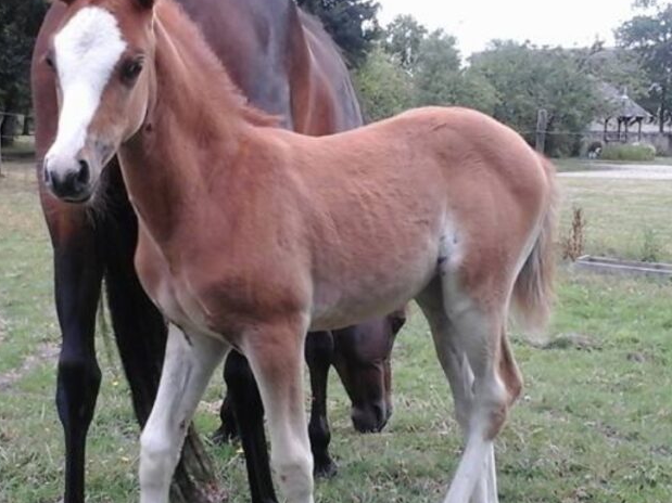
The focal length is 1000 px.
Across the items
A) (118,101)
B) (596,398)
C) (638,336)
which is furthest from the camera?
(638,336)

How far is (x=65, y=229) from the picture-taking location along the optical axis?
3.13m

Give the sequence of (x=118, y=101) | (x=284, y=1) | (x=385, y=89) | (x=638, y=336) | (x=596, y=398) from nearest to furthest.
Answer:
1. (x=118, y=101)
2. (x=284, y=1)
3. (x=596, y=398)
4. (x=638, y=336)
5. (x=385, y=89)

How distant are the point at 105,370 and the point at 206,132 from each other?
327 cm

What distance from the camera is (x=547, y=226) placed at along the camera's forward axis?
343cm

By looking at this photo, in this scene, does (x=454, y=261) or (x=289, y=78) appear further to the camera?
(x=289, y=78)

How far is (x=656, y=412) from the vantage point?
5.04 meters

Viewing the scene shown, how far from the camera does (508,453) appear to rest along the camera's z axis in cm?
437

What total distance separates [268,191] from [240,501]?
156 cm

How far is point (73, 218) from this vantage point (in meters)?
3.12

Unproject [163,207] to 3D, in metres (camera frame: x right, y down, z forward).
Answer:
(-0.45, -0.11, 2.56)

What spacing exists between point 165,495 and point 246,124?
110cm

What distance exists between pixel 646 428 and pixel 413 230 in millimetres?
2362

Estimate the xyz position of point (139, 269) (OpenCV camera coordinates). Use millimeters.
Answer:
(-540, 49, 2721)

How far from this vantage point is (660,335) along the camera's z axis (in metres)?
6.74

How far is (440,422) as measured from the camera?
477 cm

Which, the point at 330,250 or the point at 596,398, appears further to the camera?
the point at 596,398

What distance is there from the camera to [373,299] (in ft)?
9.56

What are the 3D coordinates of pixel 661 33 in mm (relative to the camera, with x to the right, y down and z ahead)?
(18411, -12402, 57953)

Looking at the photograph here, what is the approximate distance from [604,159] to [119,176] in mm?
33669

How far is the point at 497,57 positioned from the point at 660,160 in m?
9.80

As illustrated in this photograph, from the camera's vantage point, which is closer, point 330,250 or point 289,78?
point 330,250

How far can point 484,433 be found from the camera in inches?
123
